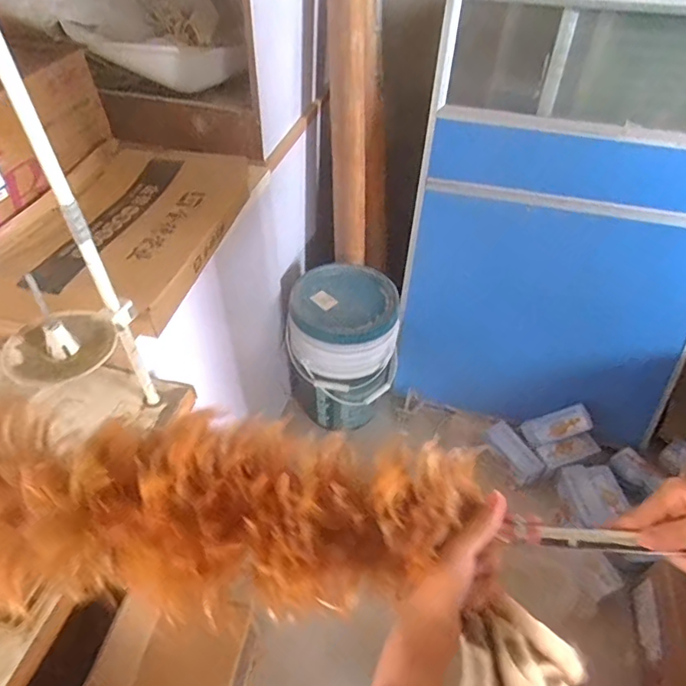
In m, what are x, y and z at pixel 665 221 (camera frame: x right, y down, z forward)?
(0.803, -0.302, 1.301)

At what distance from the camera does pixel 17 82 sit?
1.534 ft

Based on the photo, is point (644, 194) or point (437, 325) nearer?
point (644, 194)

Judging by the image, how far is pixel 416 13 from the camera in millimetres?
1470

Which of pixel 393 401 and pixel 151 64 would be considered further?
pixel 393 401

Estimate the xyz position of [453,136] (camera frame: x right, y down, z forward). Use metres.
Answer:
(0.295, -0.550, 1.393)

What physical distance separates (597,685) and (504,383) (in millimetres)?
1009

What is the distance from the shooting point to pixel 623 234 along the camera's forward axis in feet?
4.566

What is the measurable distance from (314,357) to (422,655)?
1.093 m

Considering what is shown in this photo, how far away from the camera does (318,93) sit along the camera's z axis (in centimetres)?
145.2

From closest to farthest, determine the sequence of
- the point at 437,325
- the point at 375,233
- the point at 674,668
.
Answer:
the point at 674,668 < the point at 375,233 < the point at 437,325

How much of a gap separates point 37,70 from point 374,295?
90.6cm

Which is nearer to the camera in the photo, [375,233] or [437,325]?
[375,233]

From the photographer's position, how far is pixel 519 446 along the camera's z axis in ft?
5.177

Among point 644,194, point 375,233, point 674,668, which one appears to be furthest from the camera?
point 375,233

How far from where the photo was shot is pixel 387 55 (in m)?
1.661

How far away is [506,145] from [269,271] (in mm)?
781

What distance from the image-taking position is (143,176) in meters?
1.025

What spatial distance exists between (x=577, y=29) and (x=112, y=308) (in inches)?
48.68

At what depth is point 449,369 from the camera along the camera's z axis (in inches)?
80.99

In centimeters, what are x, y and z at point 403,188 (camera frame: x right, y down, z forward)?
(24.3, -62.4, 211.3)

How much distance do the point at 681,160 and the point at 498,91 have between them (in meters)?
0.492

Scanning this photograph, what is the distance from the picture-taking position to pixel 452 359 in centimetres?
203.7
